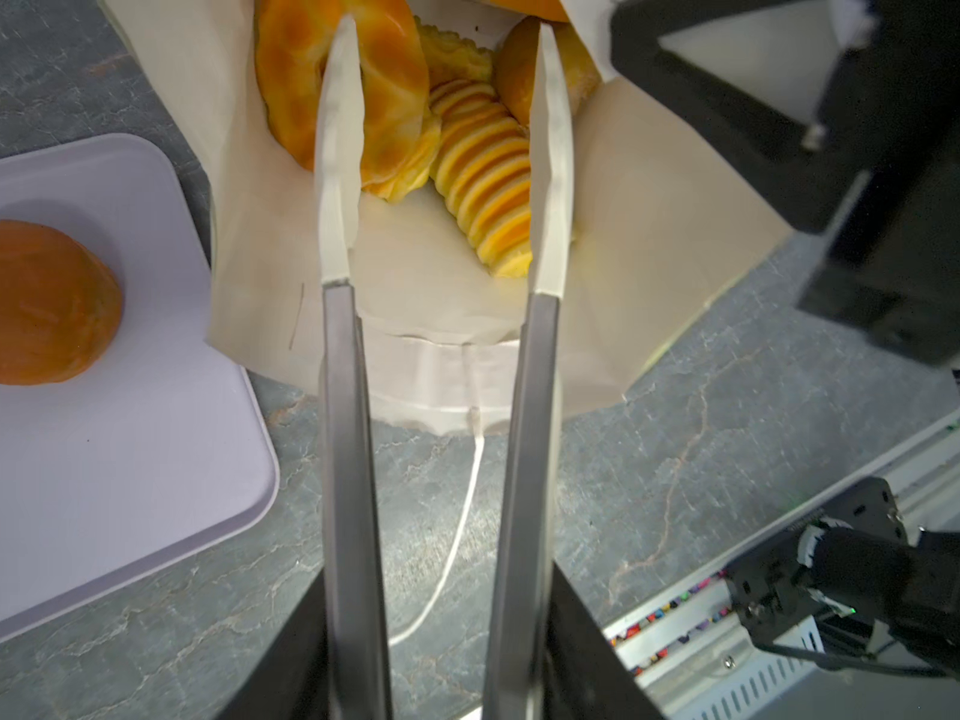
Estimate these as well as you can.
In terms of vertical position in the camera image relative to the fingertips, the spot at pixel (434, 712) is further down.
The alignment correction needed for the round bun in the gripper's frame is 5.4 cm to the right and 12.0 cm up.
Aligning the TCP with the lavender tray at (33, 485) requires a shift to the left.
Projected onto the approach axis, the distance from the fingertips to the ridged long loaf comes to 19.6 cm.
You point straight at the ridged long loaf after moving 3.7 cm to the right and 6.5 cm up.
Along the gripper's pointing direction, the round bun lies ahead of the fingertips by 22.8 cm.
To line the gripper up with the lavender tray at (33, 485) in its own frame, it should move 25.5 cm to the left and 10.1 cm down.
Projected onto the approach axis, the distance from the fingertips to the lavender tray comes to 14.0 cm.
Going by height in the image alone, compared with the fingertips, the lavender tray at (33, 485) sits higher.
